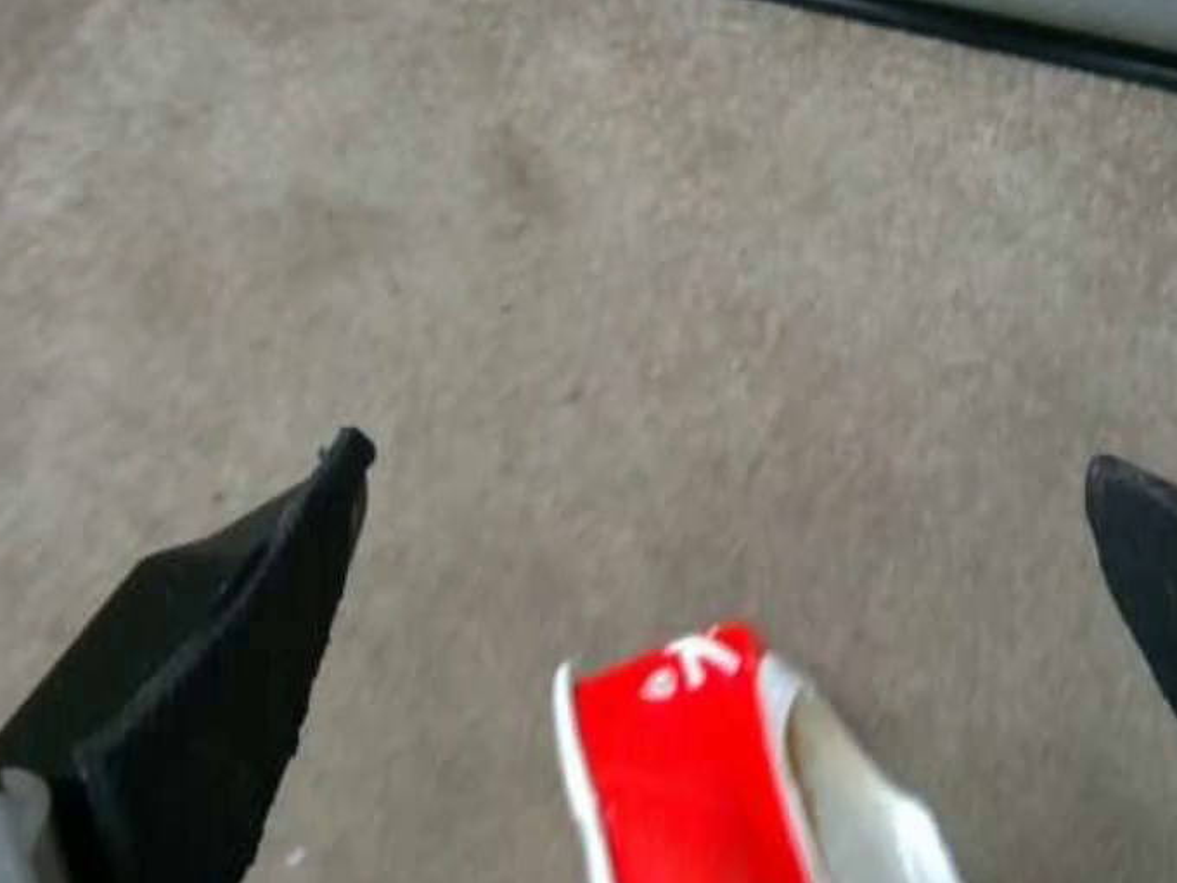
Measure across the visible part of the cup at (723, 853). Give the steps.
Physical size ≈ 8.8 cm
Endpoints: (588, 881), (931, 811)
Size in pixels = sqrt((931 - 588)^2 + (881 - 811)^2) = 350 px
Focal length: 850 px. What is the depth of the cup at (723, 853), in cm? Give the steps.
Distance from the camera = focal length * physical size / size in pixels = 850 * 8.8 / 350 = 21.4 cm
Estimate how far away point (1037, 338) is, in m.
0.306
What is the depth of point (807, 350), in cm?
30.7
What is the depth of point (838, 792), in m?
0.199
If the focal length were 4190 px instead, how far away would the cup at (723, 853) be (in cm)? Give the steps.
Distance from the camera = focal length * physical size / size in pixels = 4190 * 8.8 / 350 = 105.3 cm
